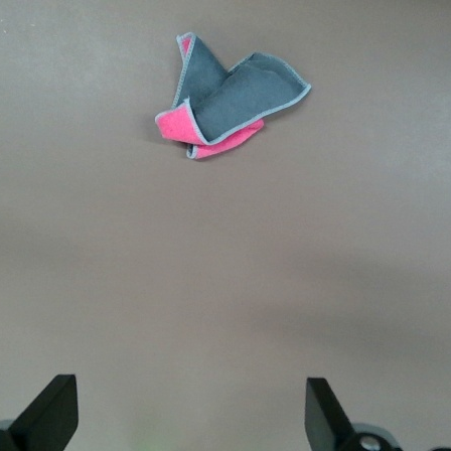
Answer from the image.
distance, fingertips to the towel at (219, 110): 390 mm
